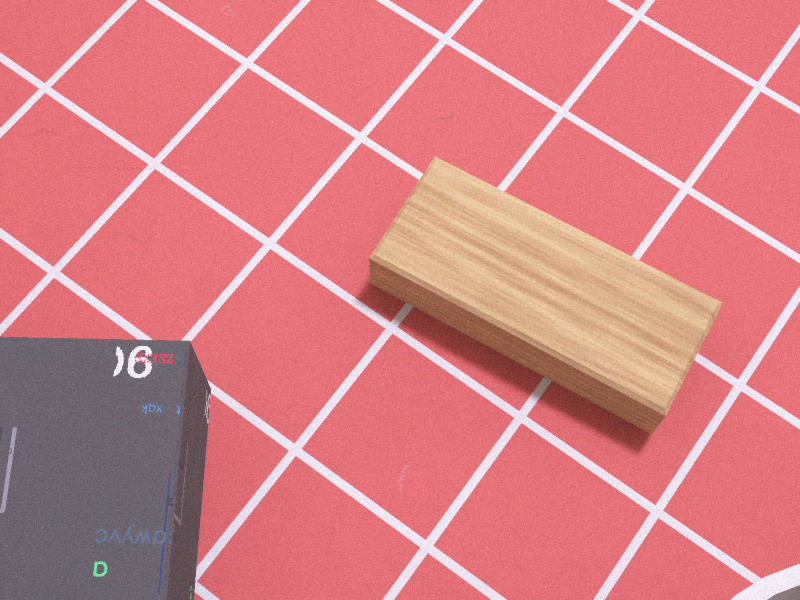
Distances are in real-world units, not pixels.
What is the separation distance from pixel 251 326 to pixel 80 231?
55 millimetres

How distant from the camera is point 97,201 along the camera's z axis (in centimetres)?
32.4

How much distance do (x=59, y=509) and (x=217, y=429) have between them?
0.054 metres

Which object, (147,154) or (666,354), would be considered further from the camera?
(147,154)

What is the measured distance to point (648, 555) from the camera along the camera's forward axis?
0.290m

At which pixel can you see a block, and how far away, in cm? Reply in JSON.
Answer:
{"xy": [544, 293], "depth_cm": 29.6}

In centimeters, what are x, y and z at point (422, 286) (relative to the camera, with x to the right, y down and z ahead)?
(0.6, -0.3, 29.7)

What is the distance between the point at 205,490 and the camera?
0.294m

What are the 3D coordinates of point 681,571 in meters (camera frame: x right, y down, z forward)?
(0.068, 0.066, 0.288)

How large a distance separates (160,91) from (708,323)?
165 millimetres

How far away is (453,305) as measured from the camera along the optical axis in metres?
0.297

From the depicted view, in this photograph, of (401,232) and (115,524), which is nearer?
(115,524)

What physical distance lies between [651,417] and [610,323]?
0.025m

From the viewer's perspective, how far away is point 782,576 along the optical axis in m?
0.187

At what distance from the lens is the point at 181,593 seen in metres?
0.266

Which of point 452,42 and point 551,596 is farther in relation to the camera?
point 452,42

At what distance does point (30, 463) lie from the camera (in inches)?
10.17

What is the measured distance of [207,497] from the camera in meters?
0.294
